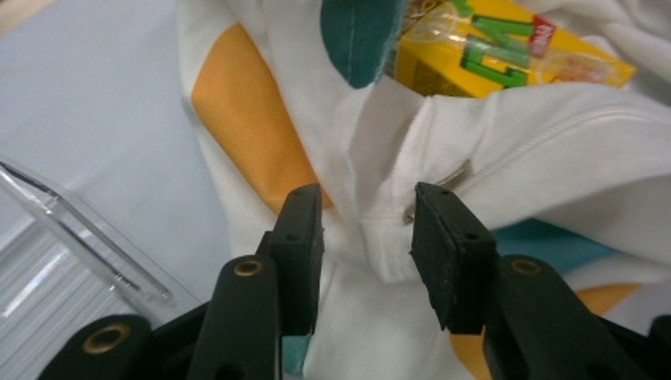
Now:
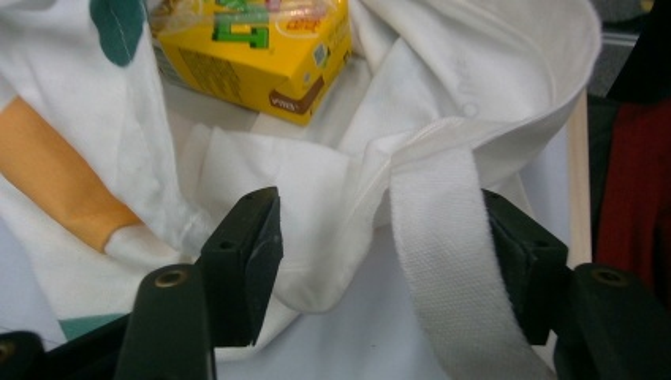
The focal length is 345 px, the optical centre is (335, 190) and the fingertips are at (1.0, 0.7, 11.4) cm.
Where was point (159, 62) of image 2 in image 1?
[385, 65]
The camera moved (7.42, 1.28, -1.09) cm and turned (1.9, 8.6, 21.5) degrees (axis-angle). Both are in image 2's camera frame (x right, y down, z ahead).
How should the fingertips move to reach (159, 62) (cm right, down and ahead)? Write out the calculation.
In image 1: (385, 65)
Lens distortion: small
Corrected for the turn = (385, 65) rotated by (-1.9, -8.6, -21.5) degrees = (287, 78)
Shift in x = 287 - 159 = 128 px
Pixels from centre = 287 - 335 = -48 px
Depth = (focal length * move right - pixels from centre * move ahead) / shift = (345 * 7.42 - (-48) * (-1.09)) / 128 = (2559.9 - 52.32) / 128 = 2507.58 / 128 = 19.6 cm
Right of the camera = (x - centre x) * depth / focal length = (159 - 335) * 19.6 / 345 = -10.0 cm
Down from the camera = (y - centre y) * depth / focal length = (62 - 190) * 19.6 / 345 = -7.3 cm
Offset = (right, down, depth) - fingertips = (-10.0, -7.3, 19.6) - (1.0, 0.7, 11.4) = (-11.0, -8.0, 8.2) cm
If I closed now, would that point be between the fingertips? no
